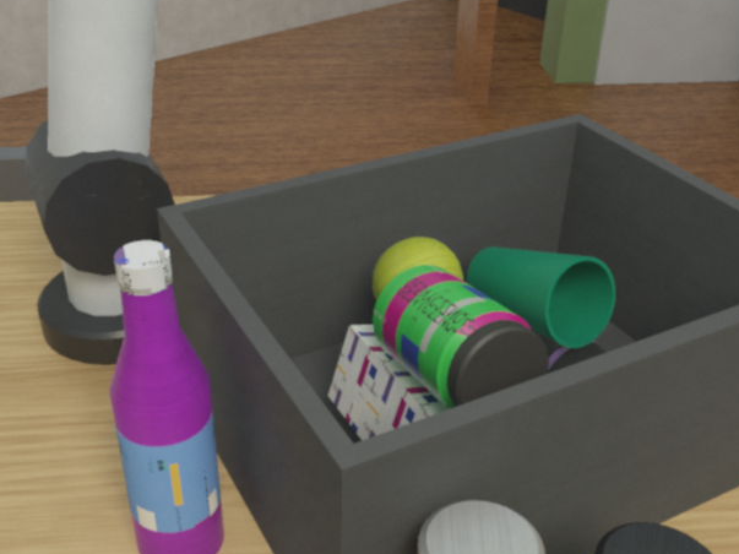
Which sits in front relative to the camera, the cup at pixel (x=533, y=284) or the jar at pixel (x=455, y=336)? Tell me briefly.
It's the jar.
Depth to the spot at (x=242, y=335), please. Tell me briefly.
54 centimetres.
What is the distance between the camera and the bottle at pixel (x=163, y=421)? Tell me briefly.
Looks like 52 centimetres.
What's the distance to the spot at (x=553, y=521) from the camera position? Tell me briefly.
Looks like 57 centimetres.
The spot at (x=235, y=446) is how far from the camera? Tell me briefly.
Close to 63 centimetres.
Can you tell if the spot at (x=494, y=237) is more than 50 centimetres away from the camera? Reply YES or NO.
YES
